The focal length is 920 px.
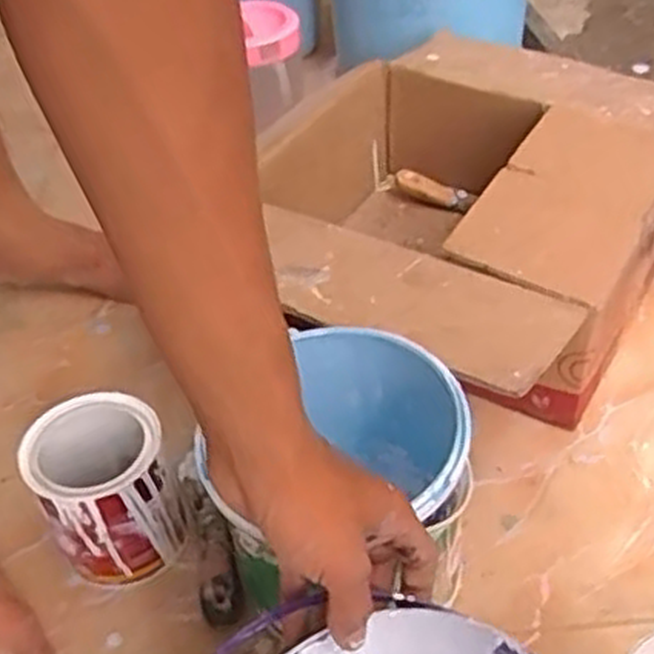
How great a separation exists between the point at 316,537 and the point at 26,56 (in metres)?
0.241

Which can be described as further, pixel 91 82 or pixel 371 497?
pixel 371 497

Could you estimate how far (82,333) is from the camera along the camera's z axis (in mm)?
1007

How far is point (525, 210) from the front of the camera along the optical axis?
833 millimetres

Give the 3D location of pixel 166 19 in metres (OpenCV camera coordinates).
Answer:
(-0.058, -0.112, 0.346)

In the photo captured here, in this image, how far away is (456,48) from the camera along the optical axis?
1105mm

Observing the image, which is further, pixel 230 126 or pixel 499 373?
pixel 499 373

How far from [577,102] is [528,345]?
0.419 meters

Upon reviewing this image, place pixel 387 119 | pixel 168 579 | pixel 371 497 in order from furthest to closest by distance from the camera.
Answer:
pixel 387 119, pixel 168 579, pixel 371 497

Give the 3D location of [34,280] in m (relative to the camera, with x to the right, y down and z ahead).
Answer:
(-0.320, -0.050, 1.044)

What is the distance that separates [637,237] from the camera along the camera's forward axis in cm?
81.1

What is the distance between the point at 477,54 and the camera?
3.592 ft

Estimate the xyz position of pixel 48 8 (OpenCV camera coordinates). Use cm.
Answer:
(-9.7, -11.2, 33.9)

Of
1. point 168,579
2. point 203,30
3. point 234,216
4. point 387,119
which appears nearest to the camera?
point 203,30

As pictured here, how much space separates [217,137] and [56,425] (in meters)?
0.430

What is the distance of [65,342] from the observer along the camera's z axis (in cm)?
100.0

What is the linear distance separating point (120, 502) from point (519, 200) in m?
0.440

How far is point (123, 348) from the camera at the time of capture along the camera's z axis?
3.262 ft

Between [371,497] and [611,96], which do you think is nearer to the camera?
[371,497]

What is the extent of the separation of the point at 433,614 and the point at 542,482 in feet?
1.115

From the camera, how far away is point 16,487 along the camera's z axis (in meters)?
0.858

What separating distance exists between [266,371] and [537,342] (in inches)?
13.27

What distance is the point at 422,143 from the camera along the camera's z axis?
1.083 meters
